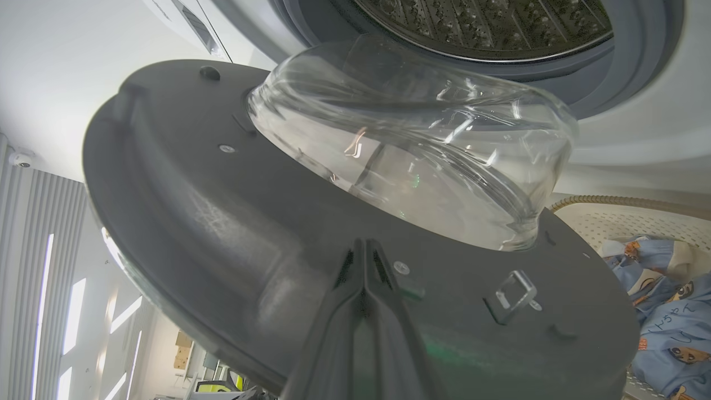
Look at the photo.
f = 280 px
Checking point (259, 38) against point (602, 88), the one with less depth is point (602, 88).
Depth-wise, point (652, 151) exceeds point (645, 114) by 0.041 m.
Point (611, 151) has a depth from the camera of 0.335 m.
Checking point (243, 31) against point (389, 29), the one with less depth is point (243, 31).
